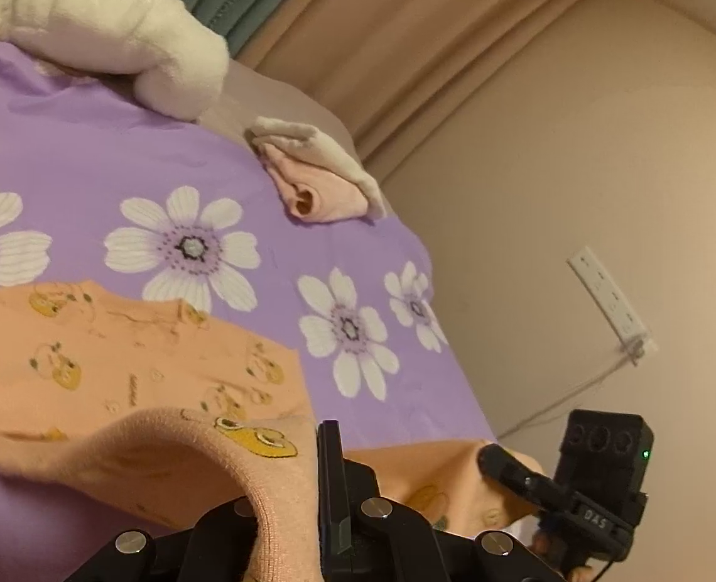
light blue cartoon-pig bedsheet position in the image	can't see any light blue cartoon-pig bedsheet
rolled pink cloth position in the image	x=321, y=185
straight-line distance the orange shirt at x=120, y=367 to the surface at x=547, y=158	148.2 centimetres
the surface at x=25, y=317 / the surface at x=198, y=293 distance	22.6 centimetres
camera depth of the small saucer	not in this picture
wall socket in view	yes
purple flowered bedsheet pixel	x=26, y=166
